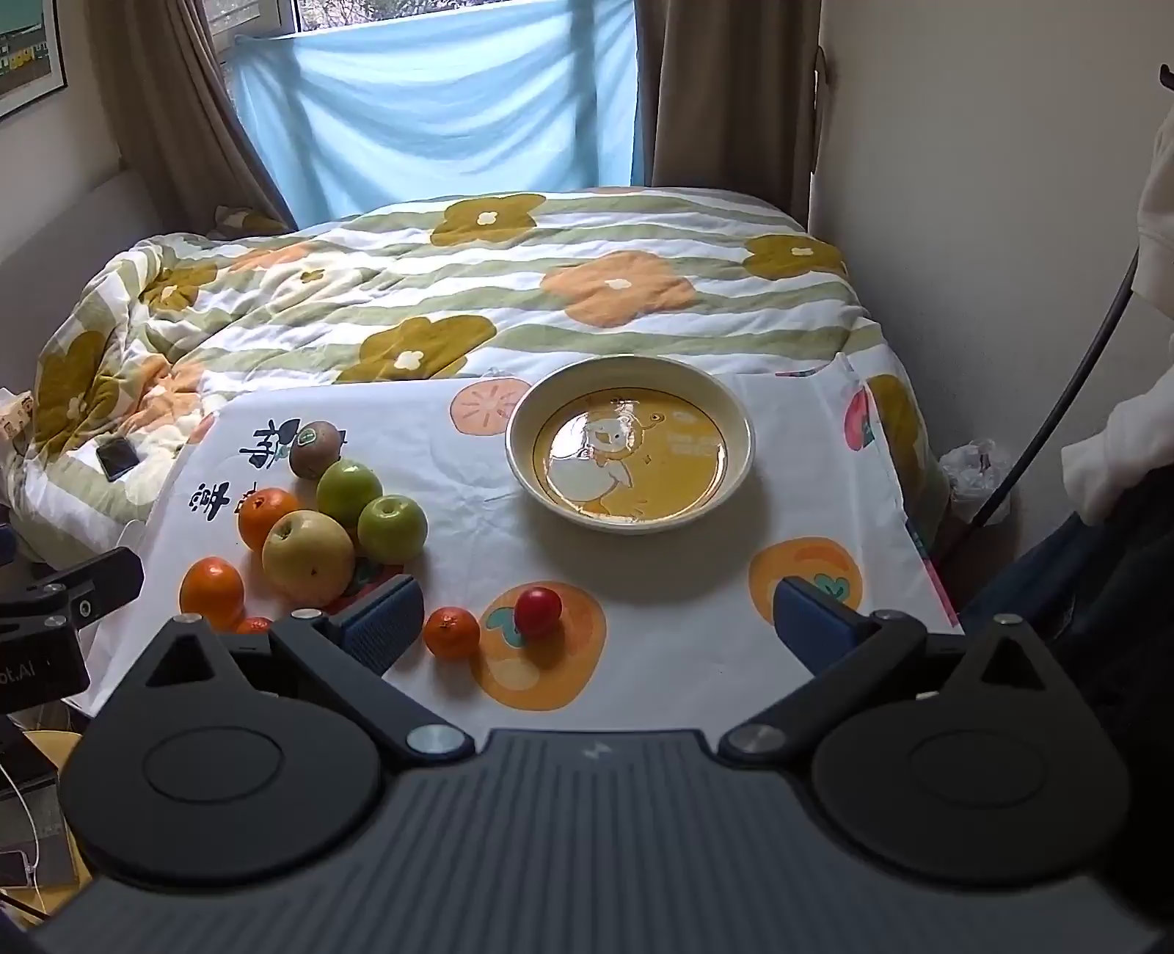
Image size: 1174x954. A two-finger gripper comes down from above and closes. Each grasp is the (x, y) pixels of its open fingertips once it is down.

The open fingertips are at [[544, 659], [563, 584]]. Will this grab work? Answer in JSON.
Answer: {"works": true}

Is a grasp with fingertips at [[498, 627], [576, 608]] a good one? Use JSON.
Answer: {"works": true}

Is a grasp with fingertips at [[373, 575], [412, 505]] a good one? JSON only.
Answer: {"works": true}

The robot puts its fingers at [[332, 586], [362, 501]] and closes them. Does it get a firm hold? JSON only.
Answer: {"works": false, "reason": "misses"}

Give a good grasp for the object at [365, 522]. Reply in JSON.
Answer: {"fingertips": [[371, 589], [426, 497]]}

